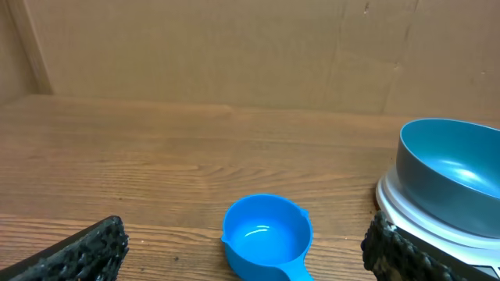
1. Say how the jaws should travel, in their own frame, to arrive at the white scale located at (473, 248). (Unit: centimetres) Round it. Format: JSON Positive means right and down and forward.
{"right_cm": 23, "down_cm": 14, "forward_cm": 12}
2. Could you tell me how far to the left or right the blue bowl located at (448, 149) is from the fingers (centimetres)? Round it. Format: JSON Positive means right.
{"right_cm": 28}
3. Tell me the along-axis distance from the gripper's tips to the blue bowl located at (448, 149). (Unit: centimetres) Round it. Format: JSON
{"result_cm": 24}
